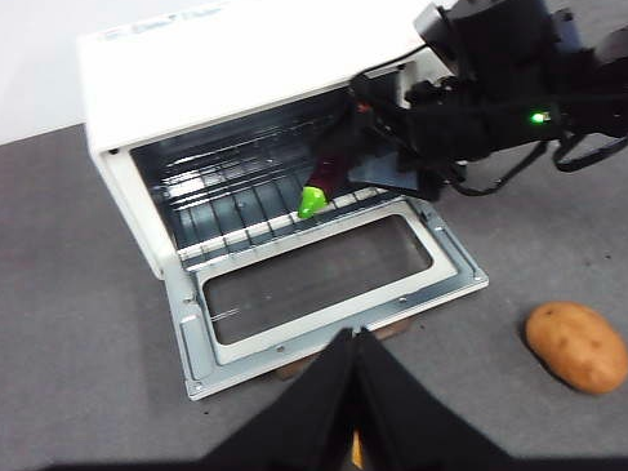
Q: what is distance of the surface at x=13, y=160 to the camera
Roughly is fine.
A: 84 centimetres.
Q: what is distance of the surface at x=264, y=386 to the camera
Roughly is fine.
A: 55 centimetres.
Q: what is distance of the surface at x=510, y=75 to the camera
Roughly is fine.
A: 41 centimetres.
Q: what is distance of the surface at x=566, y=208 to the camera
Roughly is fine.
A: 65 centimetres.
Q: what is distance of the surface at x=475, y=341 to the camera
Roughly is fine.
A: 55 centimetres.
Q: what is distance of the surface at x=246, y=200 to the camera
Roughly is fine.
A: 68 centimetres.
